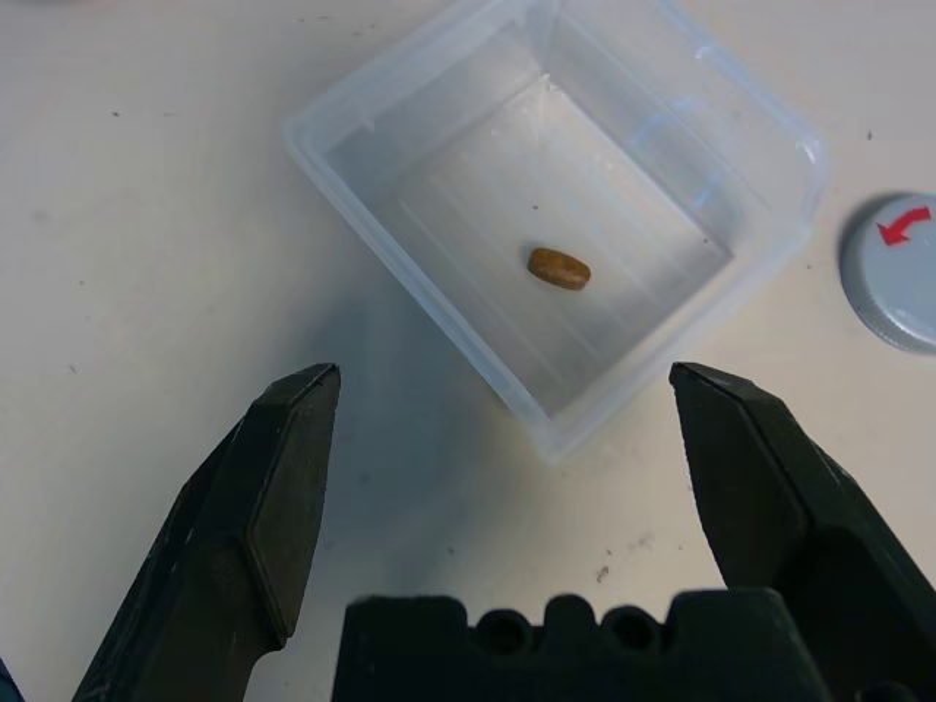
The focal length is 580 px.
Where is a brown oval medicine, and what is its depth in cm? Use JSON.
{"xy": [553, 266], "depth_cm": 17.2}
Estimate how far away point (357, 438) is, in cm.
17.3
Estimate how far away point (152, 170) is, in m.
0.199
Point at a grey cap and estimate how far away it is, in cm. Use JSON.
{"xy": [888, 256], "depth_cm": 17.4}
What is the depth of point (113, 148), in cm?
20.2
